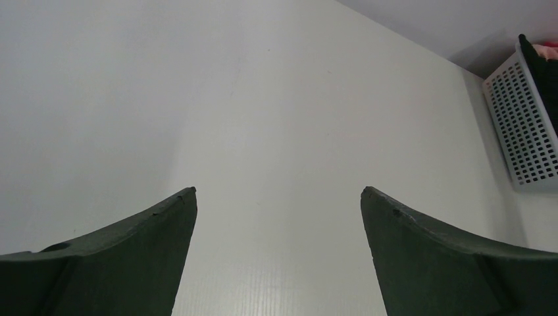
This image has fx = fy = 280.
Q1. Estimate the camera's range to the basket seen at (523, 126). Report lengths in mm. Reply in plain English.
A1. The camera is 573 millimetres from the basket seen at (523, 126).

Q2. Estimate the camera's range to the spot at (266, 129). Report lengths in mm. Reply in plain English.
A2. The camera is 366 millimetres from the spot at (266, 129).

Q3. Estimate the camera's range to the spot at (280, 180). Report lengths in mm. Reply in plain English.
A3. The camera is 350 millimetres from the spot at (280, 180).

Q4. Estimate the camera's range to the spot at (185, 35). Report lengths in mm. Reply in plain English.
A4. The camera is 359 millimetres from the spot at (185, 35).

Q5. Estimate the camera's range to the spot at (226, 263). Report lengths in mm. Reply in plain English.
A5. The camera is 290 millimetres from the spot at (226, 263).

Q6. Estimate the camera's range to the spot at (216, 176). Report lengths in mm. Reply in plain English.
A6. The camera is 315 millimetres from the spot at (216, 176).

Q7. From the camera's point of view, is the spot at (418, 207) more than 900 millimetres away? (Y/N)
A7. N.

